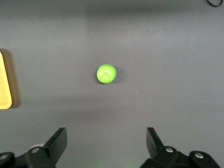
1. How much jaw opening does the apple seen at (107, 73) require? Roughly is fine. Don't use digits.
Three inches
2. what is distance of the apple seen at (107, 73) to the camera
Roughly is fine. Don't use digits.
Twenty inches
